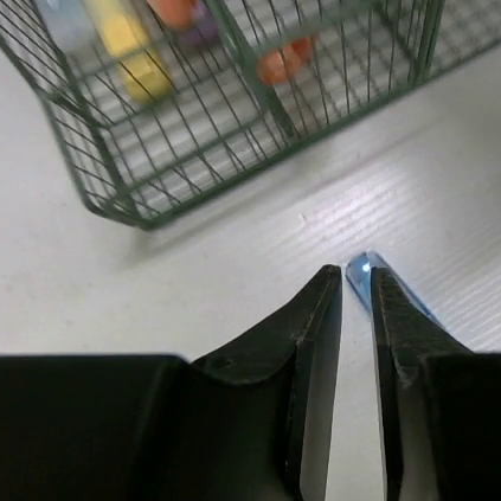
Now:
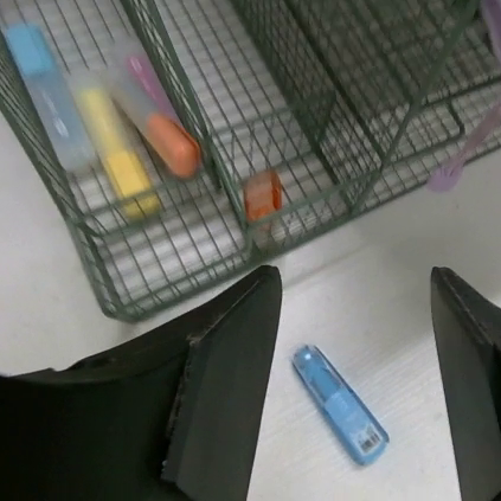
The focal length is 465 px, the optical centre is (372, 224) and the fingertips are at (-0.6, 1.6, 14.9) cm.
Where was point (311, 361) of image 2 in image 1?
[371, 273]
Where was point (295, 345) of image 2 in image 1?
[350, 253]
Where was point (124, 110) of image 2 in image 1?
out of view
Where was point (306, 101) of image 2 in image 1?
out of view
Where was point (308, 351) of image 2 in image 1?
[367, 260]
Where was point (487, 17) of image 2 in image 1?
out of view
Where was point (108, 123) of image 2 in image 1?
out of view
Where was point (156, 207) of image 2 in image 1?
[166, 88]
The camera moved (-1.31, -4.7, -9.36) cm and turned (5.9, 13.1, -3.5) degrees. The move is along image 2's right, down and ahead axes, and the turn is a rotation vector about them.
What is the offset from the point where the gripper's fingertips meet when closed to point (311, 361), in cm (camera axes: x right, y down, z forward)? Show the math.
In image 1: (371, 273)
Lens distortion: small
Without the rotation = (371, 273) rotated by (-5.9, -13.1, 3.5) degrees = (257, 321)
Parallax in x = 257 - 311 = -54 px
Pixels from centre = 257 - 372 = -115 px
Depth = (focal length · move right - pixels from centre · move ahead) / parallax = (465 · (-1.31) - (-115) · (-9.36)) / (-54) = (-609.15 - 1076.4) / (-54) = -1685.55 / (-54) = 31.2 cm
Right of the camera = (x - centre x) · depth / focal length = (311 - 372) · 31.2 / 465 = -4.1 cm
Down from the camera = (y - centre y) · depth / focal length = (361 - 224) · 31.2 / 465 = 9.2 cm
From the fingertips = (right, down, depth) - fingertips = (-4.1, 9.2, 31.2) - (-0.6, 1.6, 14.9) = (-3.5, 7.6, 16.3) cm
Between the fingers? no
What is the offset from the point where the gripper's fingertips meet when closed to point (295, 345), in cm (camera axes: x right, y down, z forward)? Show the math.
In image 1: (350, 253)
Lens distortion: small
Without the rotation = (350, 253) rotated by (-5.9, -13.1, 3.5) degrees = (236, 299)
Parallax in x = 236 - 295 = -59 px
Pixels from centre = 236 - 372 = -136 px
Depth = (focal length · move right - pixels from centre · move ahead) / parallax = (465 · (-1.31) - (-136) · (-9.36)) / (-59) = (-609.15 - 1272.96) / (-59) = -1882.11 / (-59) = 31.9 cm
Right of the camera = (x - centre x) · depth / focal length = (295 - 372) · 31.9 / 465 = -5.3 cm
Down from the camera = (y - centre y) · depth / focal length = (345 - 224) · 31.9 / 465 = 8.3 cm
From the fingertips = (right, down, depth) - fingertips = (-5.3, 8.3, 31.9) - (-0.6, 1.6, 14.9) = (-4.7, 6.7, 17.0) cm
Between the fingers? no
